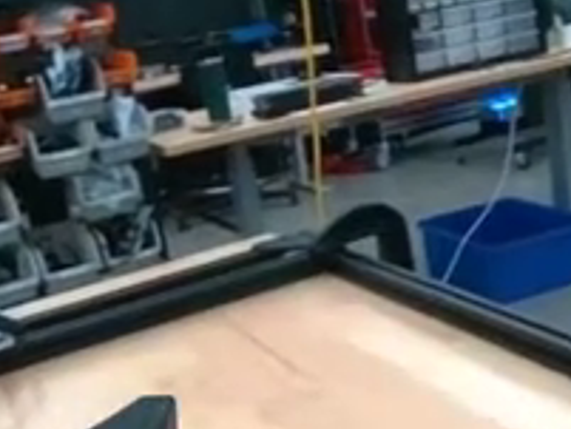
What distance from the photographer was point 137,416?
97mm

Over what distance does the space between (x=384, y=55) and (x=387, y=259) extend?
205.1 cm

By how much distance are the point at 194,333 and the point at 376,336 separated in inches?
6.17

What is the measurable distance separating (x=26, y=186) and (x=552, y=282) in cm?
164.1

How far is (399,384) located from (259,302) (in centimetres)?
22.7

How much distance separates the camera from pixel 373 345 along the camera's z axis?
25.37 inches

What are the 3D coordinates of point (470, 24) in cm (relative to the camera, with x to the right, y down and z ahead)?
(54.5, -55.7, 275.1)

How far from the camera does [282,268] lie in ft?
2.671

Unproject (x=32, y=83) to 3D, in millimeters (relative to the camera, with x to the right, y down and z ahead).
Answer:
(-618, -316, 2284)

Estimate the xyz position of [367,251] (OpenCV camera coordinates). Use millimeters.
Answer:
(74, 34, 826)

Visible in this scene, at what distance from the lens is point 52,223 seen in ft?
7.835

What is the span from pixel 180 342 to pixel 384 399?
0.703 ft

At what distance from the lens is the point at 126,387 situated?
0.646 metres

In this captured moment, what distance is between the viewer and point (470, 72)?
271.5 cm

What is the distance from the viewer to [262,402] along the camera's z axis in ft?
1.923

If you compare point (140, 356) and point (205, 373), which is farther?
point (140, 356)

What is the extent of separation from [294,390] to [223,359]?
0.306 feet

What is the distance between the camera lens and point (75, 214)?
2367 millimetres

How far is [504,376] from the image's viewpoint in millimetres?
562
